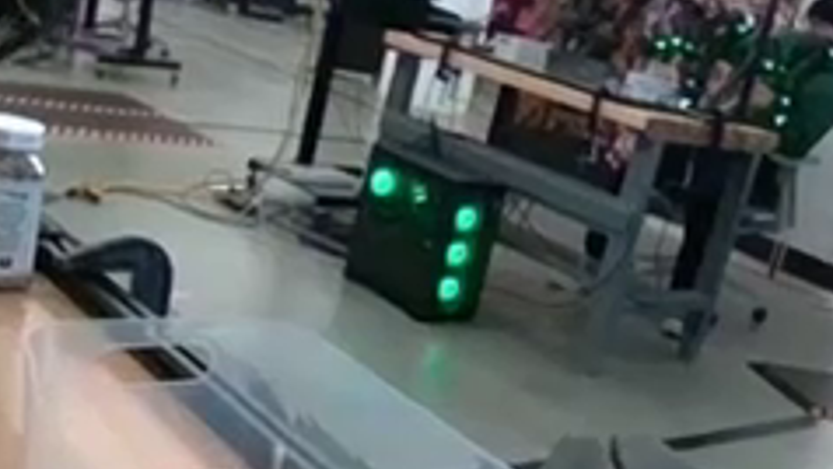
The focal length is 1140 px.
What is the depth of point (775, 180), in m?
4.42
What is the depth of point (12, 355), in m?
0.66
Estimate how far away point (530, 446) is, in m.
2.94
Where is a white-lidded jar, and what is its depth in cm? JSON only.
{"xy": [8, 134], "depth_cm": 70.2}
